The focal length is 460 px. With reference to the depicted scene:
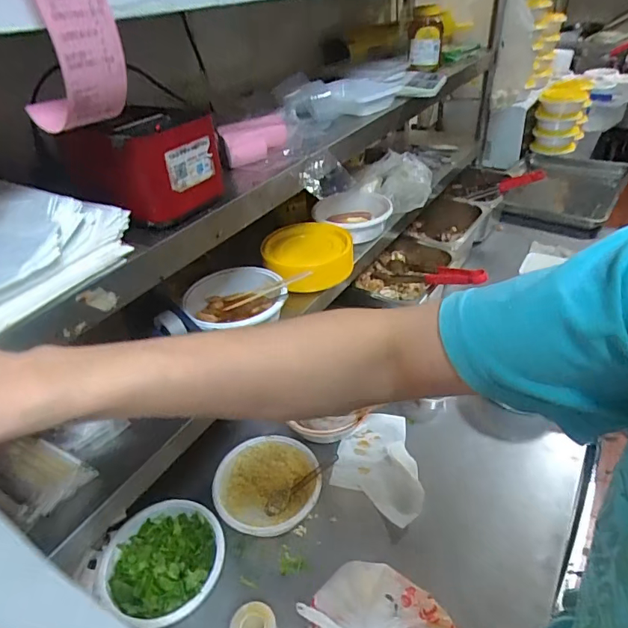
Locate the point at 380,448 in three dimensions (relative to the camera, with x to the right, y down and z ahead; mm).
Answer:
(119, 239, 816)

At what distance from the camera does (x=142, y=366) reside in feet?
0.923

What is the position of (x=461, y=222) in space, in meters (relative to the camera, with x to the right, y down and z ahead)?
(0.426, -0.264, 1.324)

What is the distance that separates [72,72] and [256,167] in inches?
12.80

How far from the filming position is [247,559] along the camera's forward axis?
26.96 inches

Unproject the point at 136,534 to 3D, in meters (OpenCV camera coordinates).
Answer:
(-0.267, 0.332, 0.689)

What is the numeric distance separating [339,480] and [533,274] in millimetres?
578

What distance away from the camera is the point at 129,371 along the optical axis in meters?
0.277

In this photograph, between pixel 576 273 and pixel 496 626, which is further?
pixel 496 626

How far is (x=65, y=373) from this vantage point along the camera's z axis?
0.860 ft

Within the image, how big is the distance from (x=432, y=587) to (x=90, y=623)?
18.54 inches

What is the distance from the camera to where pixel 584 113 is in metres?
1.849

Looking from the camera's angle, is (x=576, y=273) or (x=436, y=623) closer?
(x=576, y=273)

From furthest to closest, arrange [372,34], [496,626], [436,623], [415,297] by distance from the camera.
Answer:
[372,34], [415,297], [496,626], [436,623]

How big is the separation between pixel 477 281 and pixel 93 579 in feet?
2.673

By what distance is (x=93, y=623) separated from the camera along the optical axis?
0.384 metres

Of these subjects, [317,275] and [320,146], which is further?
[317,275]

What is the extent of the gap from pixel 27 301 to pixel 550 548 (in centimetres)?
74.9

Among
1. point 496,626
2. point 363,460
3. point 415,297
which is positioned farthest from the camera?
point 415,297

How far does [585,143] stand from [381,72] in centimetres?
157.7

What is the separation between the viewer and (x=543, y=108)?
174.0cm

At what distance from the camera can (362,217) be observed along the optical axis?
3.363 ft

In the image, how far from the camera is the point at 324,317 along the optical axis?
1.122 ft
